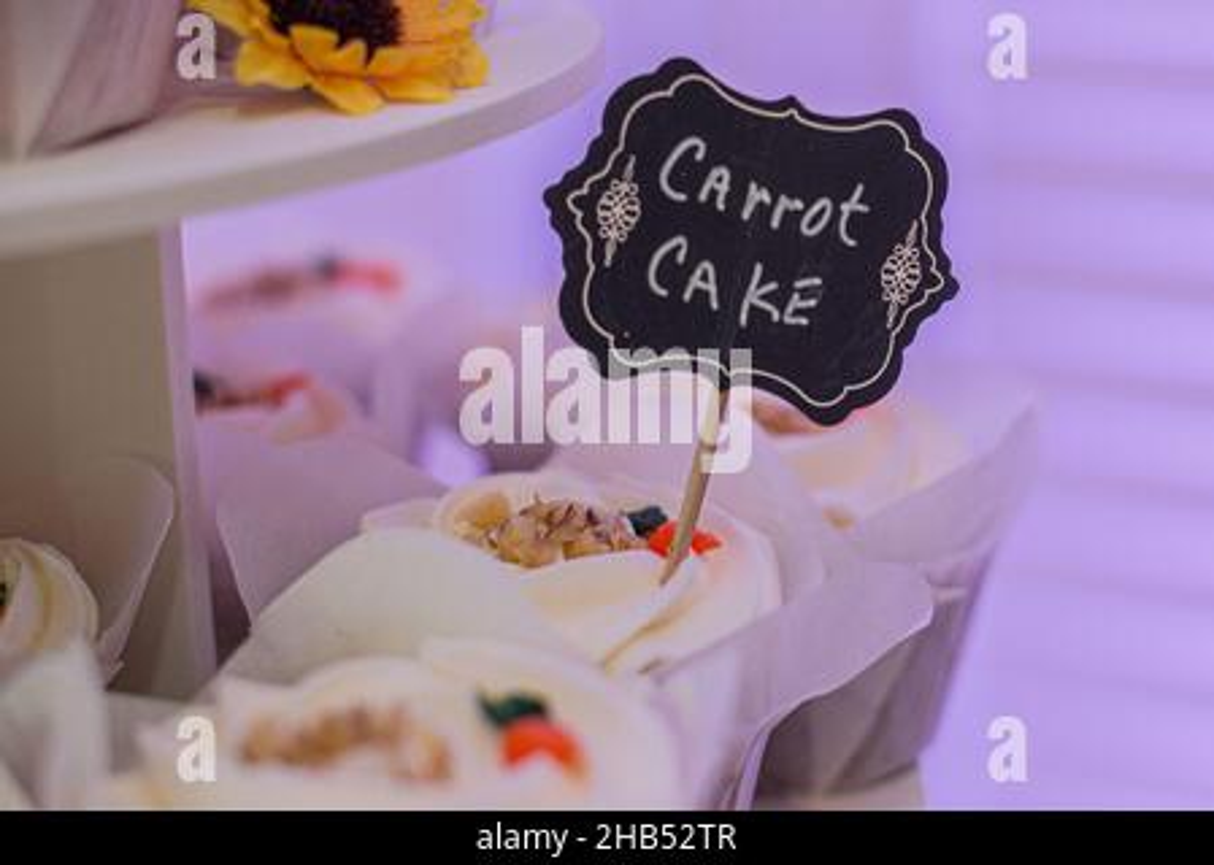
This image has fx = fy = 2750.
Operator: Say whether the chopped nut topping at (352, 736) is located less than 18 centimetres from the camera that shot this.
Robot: Nope.
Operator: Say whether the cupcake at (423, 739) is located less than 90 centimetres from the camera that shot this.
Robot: Yep.
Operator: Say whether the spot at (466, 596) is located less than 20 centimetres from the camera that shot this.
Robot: Nope.
